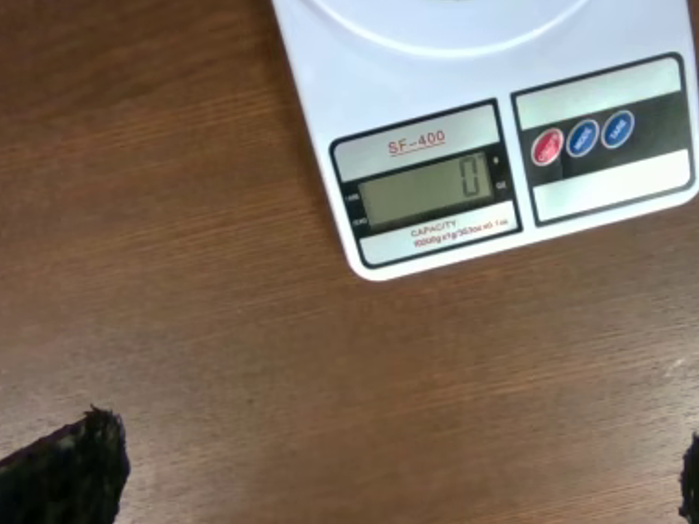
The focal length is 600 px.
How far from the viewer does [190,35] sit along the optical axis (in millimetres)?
255

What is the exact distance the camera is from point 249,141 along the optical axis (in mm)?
262

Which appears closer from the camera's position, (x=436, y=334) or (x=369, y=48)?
(x=369, y=48)

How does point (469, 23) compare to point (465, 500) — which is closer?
point (469, 23)

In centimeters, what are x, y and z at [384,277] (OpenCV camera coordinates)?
(1.5, 0.6, 25.3)

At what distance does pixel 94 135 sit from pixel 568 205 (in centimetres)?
20.3

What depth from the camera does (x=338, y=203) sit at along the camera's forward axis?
24.4cm

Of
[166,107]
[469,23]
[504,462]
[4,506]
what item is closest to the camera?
[4,506]

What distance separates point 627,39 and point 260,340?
20.0 centimetres

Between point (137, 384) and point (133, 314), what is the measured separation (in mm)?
34

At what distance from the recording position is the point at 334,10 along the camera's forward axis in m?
0.217

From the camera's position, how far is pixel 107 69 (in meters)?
0.261

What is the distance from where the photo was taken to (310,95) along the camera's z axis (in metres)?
0.233

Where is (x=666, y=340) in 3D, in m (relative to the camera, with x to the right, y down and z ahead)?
(0.147, 0.036, 0.263)

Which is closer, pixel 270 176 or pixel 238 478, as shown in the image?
pixel 270 176

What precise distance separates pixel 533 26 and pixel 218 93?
13.2 centimetres

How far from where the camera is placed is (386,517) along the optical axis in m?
0.295

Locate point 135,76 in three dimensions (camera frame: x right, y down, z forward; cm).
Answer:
(-8.9, -7.8, 26.1)

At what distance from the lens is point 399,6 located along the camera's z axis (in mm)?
207

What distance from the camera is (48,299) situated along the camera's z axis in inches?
11.24

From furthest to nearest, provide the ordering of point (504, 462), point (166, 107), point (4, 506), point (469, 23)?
point (504, 462)
point (166, 107)
point (469, 23)
point (4, 506)

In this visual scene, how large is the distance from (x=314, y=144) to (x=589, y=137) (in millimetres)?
109

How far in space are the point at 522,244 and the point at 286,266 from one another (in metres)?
0.104
